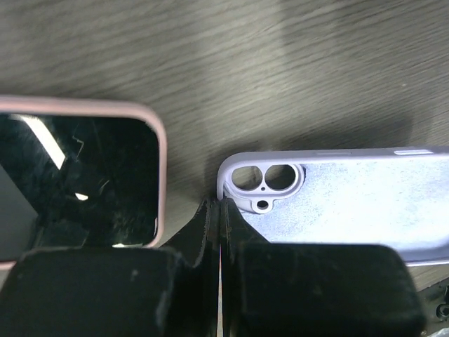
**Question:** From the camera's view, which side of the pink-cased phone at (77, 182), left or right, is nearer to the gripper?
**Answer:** Right.

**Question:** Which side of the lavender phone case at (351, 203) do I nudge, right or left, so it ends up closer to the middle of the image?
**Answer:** Right.

